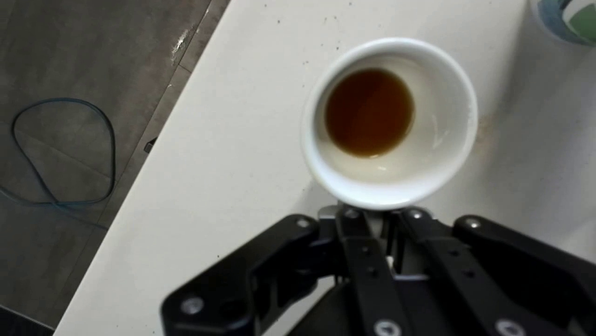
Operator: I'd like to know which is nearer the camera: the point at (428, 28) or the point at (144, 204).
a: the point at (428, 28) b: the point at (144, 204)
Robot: a: the point at (428, 28)
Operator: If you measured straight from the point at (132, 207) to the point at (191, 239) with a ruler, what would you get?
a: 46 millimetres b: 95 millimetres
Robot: a: 46 millimetres
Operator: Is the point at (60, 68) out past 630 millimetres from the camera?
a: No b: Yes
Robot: b: Yes
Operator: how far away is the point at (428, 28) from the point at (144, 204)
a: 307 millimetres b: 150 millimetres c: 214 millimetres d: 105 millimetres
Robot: c: 214 millimetres
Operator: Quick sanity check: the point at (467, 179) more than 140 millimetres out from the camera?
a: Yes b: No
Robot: a: Yes
